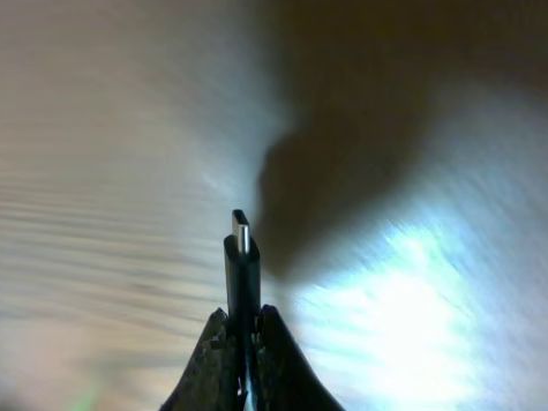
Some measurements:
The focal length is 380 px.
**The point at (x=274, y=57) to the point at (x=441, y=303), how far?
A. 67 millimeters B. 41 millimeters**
A. 67 millimeters

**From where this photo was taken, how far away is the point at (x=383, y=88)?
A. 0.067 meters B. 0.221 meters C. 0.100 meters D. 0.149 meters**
A. 0.067 meters

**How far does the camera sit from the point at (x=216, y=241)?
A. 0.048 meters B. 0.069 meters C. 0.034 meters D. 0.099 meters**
D. 0.099 meters

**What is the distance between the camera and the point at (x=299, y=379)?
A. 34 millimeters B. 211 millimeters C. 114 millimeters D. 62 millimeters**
D. 62 millimeters

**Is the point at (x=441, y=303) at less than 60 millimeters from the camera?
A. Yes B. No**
B. No

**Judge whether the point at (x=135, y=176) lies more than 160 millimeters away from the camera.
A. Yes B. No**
B. No

